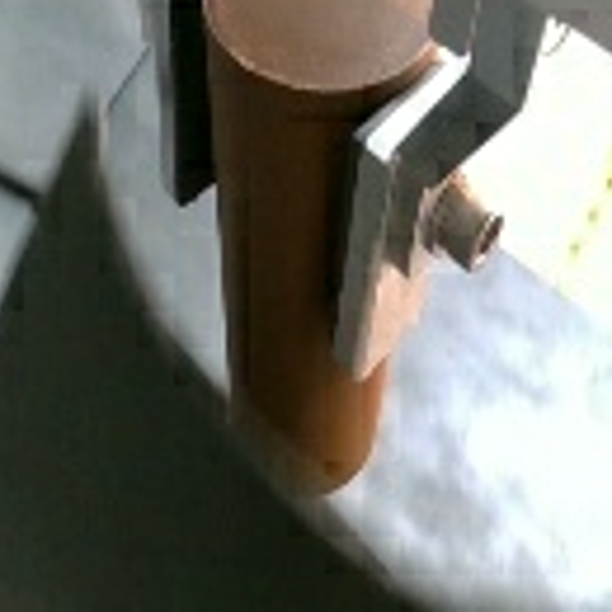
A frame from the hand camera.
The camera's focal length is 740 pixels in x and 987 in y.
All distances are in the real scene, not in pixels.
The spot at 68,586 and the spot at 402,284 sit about 7.3 centimeters from each other.
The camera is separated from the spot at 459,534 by 34.8 centimeters.
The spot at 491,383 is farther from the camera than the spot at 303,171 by 28.5 centimeters.
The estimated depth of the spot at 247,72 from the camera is 11.6 centimeters.
